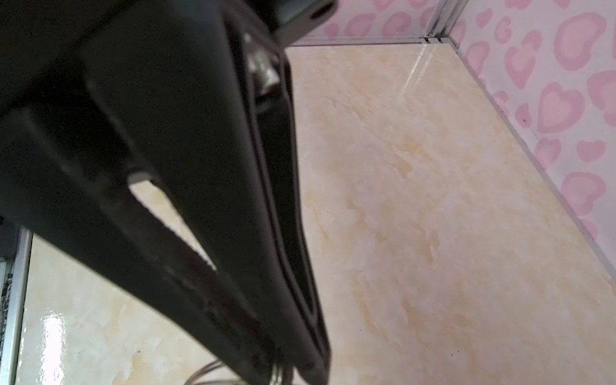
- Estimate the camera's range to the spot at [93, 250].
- approx. 6.5 cm
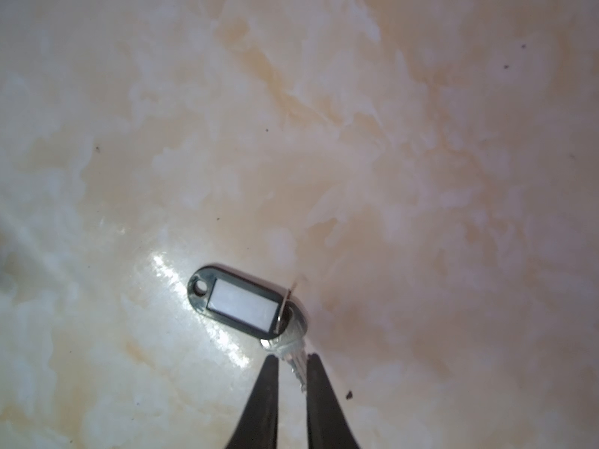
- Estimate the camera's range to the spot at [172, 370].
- approx. 12.1 cm
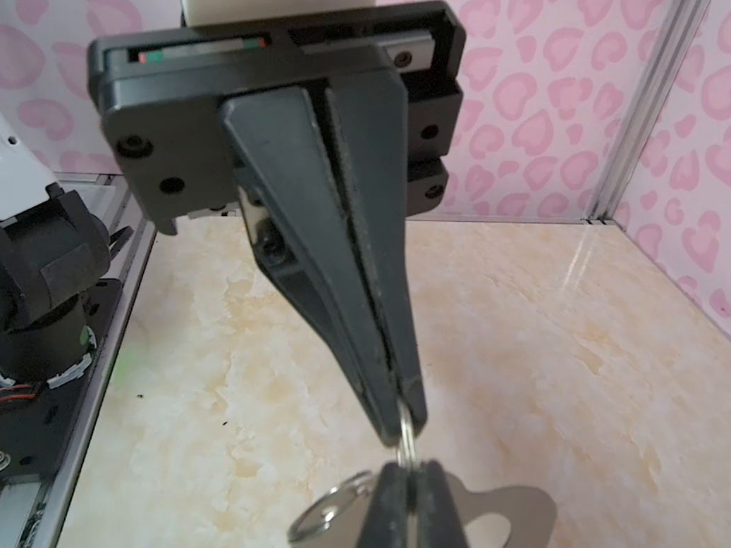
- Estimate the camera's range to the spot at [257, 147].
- approx. 10.9 cm
